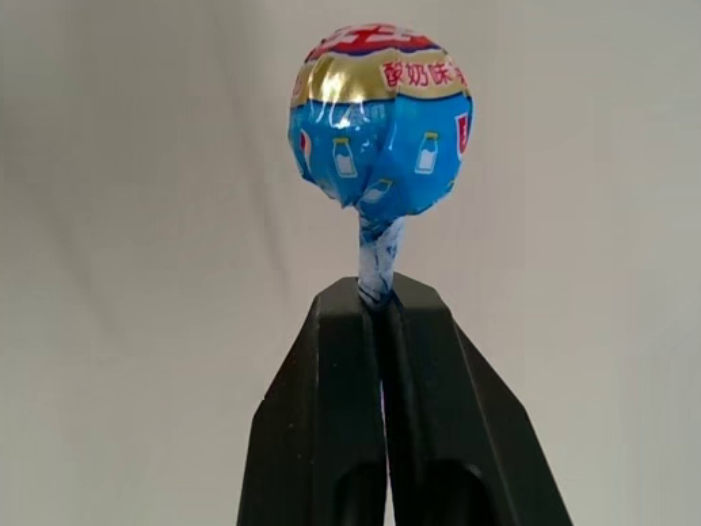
Prompt: Tell me how far into the scene the point at (x=368, y=153) sits, measured from the camera. Report lengths in cm.
Response: 7.4 centimeters

Prompt: Estimate the distance between the camera and the point at (x=391, y=195). Report lengths in cm.
Response: 7.6 centimeters

Prompt: How far is the point at (x=411, y=396) from me, looking through this camera (cm)?
Response: 6.7 centimeters

Prompt: From this vantage point, how far off is the point at (x=431, y=126) (cm)?
Response: 7.6 centimeters

